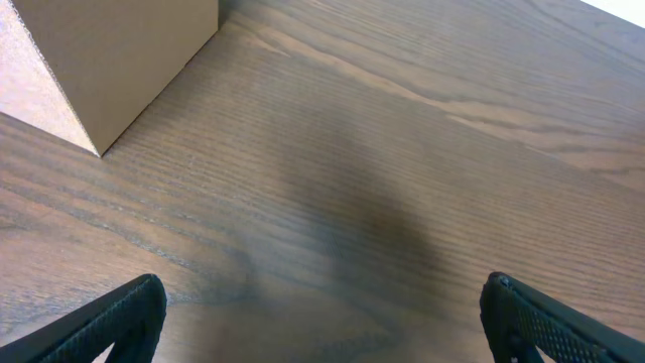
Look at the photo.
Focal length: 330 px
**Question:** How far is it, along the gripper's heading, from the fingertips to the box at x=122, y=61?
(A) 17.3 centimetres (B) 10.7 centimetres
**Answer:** (B)

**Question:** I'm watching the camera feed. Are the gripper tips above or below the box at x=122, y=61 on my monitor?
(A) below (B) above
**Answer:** (A)

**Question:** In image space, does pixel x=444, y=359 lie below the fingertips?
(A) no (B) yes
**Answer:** (B)

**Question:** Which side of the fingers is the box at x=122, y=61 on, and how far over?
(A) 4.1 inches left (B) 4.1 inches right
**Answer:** (A)

